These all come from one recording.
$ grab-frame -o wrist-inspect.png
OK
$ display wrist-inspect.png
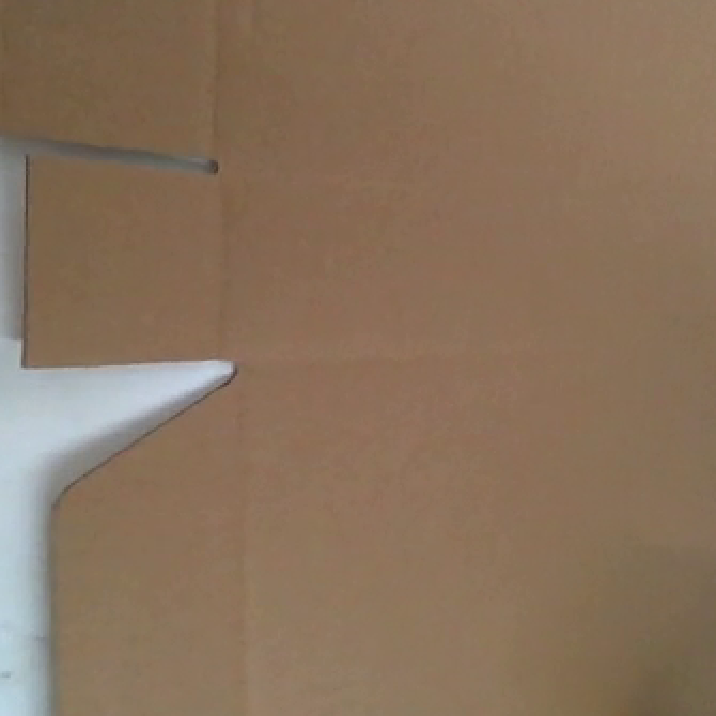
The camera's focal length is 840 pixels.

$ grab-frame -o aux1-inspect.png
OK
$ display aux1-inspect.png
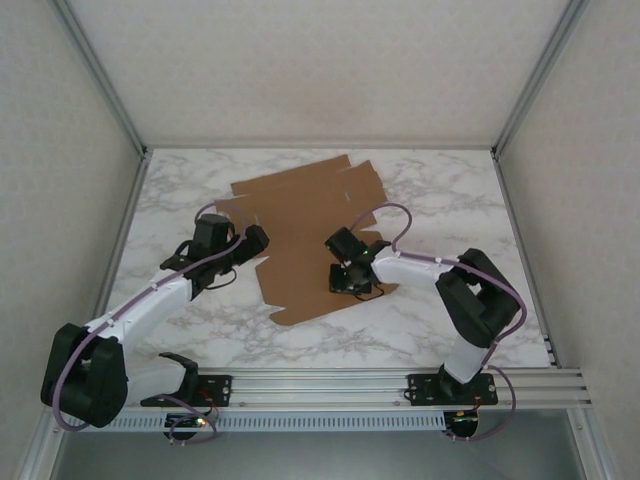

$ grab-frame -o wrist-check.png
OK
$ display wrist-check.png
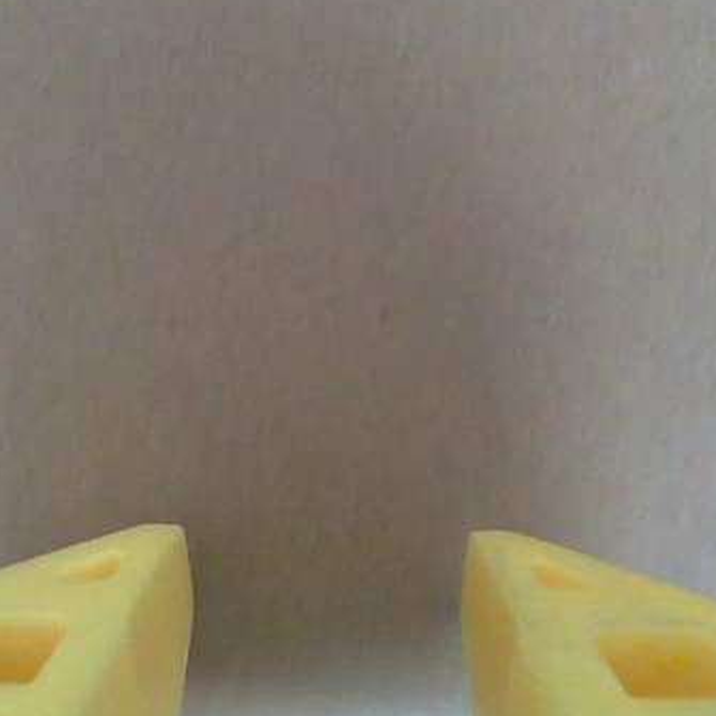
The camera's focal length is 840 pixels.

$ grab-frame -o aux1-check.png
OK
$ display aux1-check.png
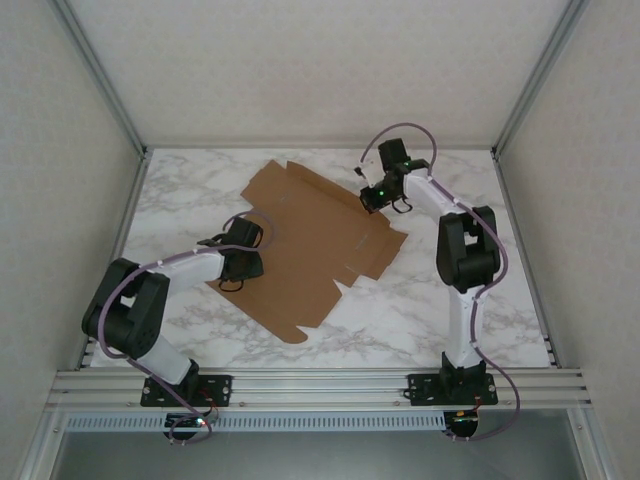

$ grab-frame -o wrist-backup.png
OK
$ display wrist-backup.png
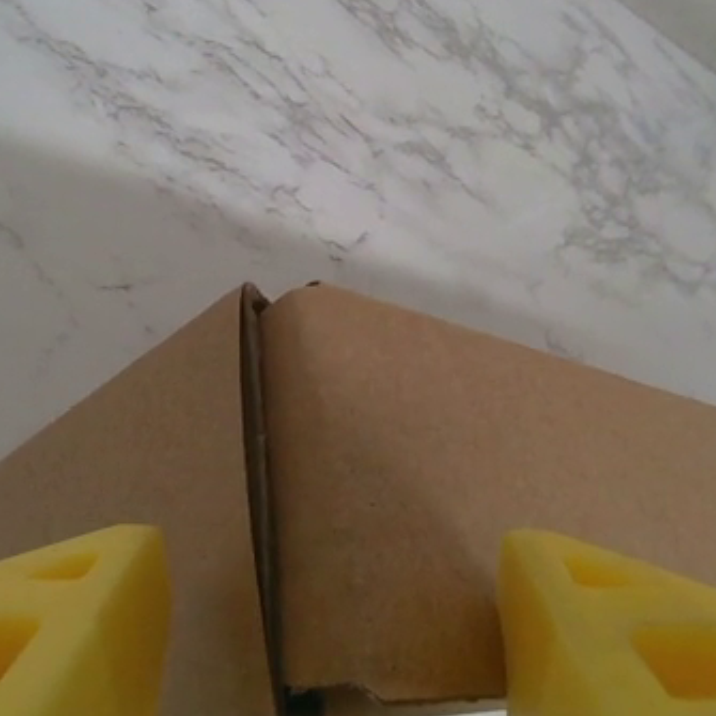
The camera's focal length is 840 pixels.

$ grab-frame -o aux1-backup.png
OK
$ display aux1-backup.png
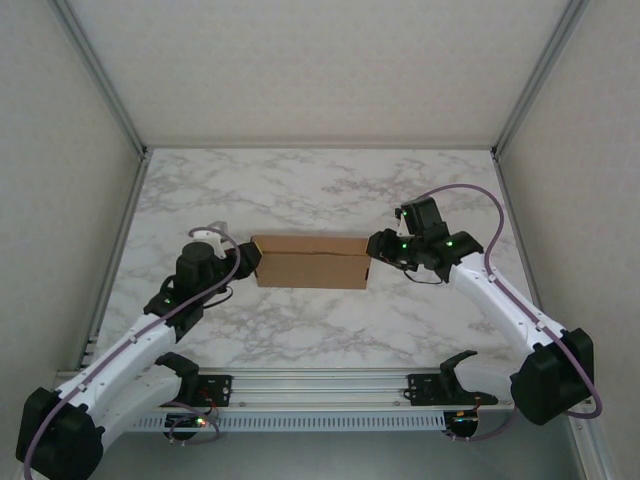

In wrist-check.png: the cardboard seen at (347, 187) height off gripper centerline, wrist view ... up: 0.039 meters
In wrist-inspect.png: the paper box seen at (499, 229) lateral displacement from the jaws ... right: 0.050 meters
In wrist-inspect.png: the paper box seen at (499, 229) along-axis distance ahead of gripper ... 0.167 meters
